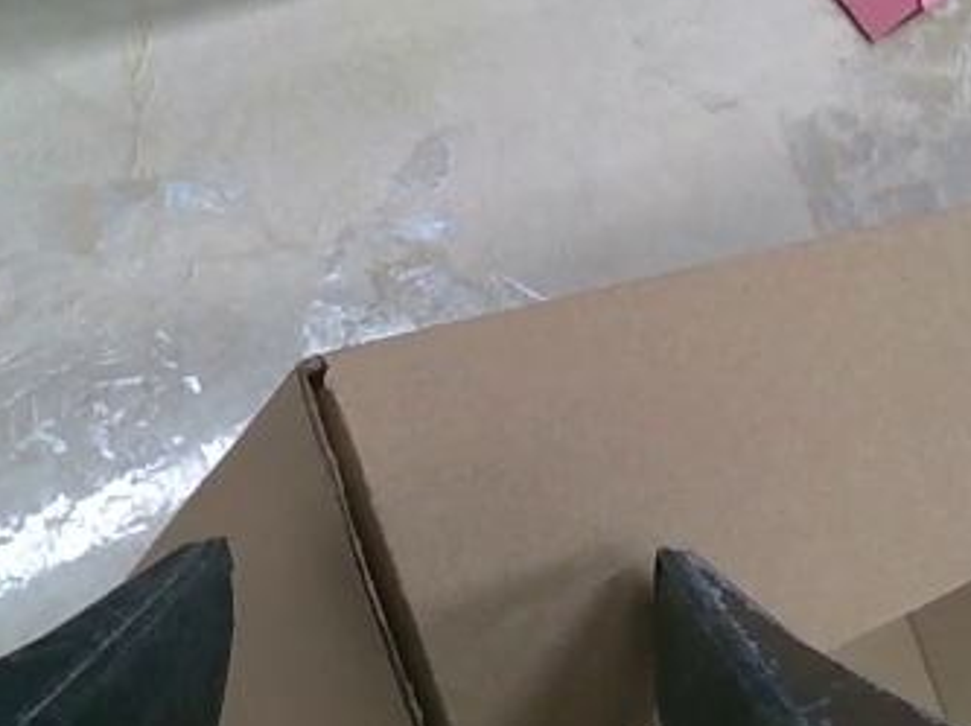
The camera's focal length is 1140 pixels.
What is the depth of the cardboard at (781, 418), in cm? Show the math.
Physical span ≈ 5.8 cm
Endpoints: (744, 260), (835, 646)
Span in the image = sqrt((835 - 744)^2 + (646 - 260)^2) = 397 px
Depth = focal length * physical span / span in the image = 1140 * 5.8 / 397 = 16.7 cm
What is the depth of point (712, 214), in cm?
41.8
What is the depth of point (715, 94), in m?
0.435
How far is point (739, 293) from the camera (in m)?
0.172
